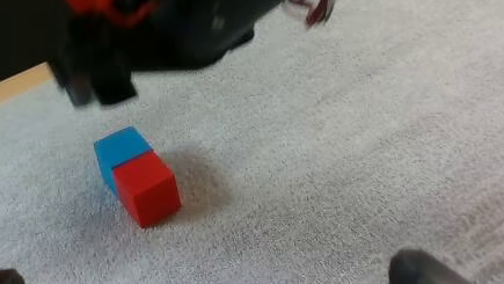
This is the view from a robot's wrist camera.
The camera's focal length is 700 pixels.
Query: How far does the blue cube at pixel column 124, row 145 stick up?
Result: It stands 4.2 centimetres high.
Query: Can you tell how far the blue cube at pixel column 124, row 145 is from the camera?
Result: It's 60.8 centimetres away.
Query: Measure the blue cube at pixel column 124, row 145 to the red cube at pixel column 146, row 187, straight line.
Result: They're about 5.7 centimetres apart.
